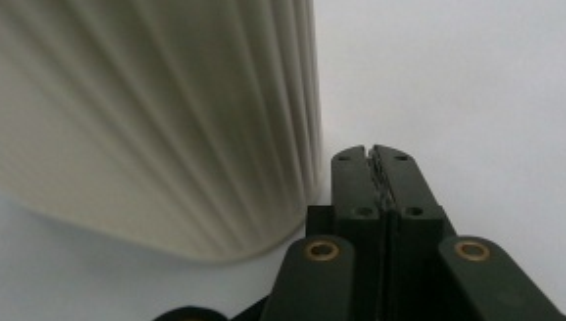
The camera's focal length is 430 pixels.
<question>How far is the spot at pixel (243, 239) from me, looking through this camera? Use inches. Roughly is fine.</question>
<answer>about 4 in</answer>
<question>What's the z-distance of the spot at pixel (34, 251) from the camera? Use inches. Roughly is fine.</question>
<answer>about 5 in</answer>
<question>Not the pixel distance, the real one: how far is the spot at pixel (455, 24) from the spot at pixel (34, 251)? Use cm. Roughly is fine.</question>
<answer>about 15 cm</answer>
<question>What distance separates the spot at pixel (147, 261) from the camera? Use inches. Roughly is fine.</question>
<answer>about 5 in</answer>
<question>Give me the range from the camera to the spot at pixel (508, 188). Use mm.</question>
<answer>about 113 mm</answer>
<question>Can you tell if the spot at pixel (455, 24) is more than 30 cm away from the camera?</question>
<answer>no</answer>
